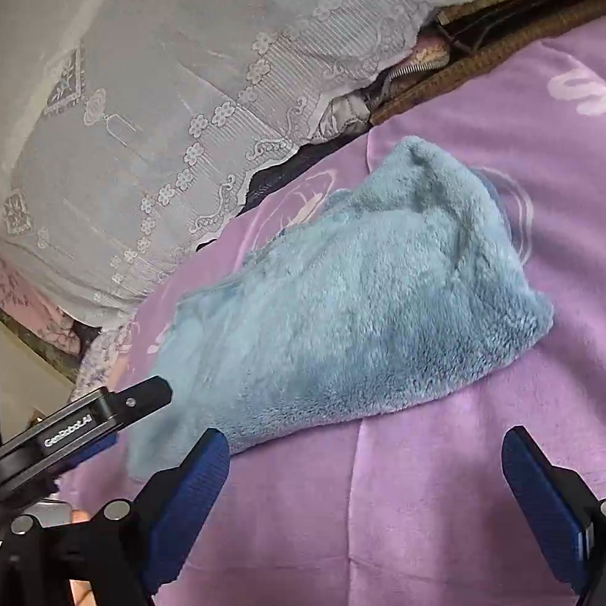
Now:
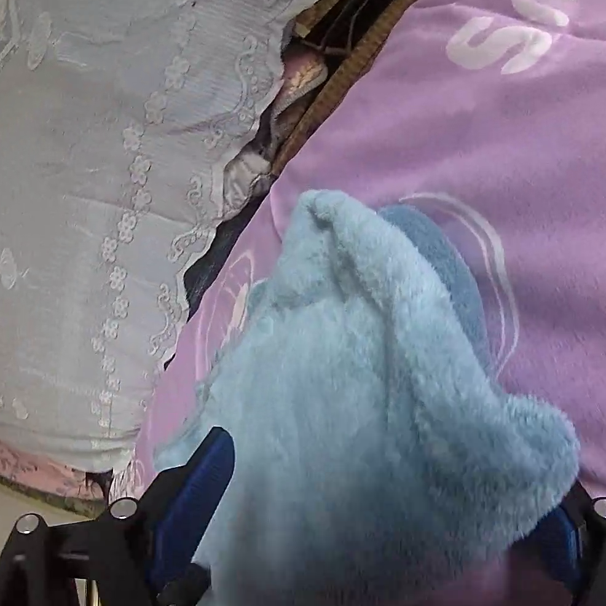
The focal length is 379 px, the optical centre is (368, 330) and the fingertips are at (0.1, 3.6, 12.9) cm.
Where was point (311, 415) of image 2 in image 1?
[384, 261]
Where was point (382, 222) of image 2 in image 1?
[470, 172]
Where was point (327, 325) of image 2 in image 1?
[408, 218]
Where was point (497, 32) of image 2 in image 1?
[588, 84]
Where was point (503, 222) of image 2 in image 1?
[539, 201]
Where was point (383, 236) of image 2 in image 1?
[471, 180]
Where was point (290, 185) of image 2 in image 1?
[390, 132]
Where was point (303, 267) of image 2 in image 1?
[392, 185]
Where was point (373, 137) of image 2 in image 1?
[470, 120]
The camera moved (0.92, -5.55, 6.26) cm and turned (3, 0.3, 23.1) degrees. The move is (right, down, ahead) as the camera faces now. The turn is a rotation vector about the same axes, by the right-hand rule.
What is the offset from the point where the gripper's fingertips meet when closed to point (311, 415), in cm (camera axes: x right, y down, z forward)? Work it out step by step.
Same point in image 1: (384, 261)
Lens distortion: small
Corrected for the turn = (384, 261) rotated by (-3, -0.3, -23.1) degrees = (358, 280)
Shift in y = 280 - 415 = -135 px
Pixels from centre = 280 - 330 = -50 px
Depth = (focal length * move down - pixels from centre * move ahead) / shift = (379 * (-5.55) - (-50) * 6.26) / (-135) = (-2103.45 - (-313)) / (-135) = -1790.45 / (-135) = 13.3 cm
Right of the camera ≈ -2.1 cm
Down from the camera ≈ 3.1 cm
From the fingertips = (right, down, depth) - fingertips = (-2.1, 3.1, 13.3) - (0.1, 3.6, 12.9) = (-2.2, -0.5, 0.4) cm
Between the fingers? maybe
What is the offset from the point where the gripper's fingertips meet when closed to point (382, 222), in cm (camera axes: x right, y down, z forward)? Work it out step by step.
Same point in image 1: (470, 172)
Lens distortion: too large to triangulate
Depth by eye ≈ 13.6 cm
Right of the camera = (x - centre x) * depth / focal length = (382 - 368) * 13.6 / 379 = 0.5 cm
Down from the camera = (y - centre y) * depth / focal length = (222 - 330) * 13.6 / 379 = -3.9 cm
From the fingertips = (right, down, depth) - fingertips = (0.5, -3.9, 13.6) - (0.1, 3.6, 12.9) = (0.4, -7.5, 0.7) cm
Between the fingers? no
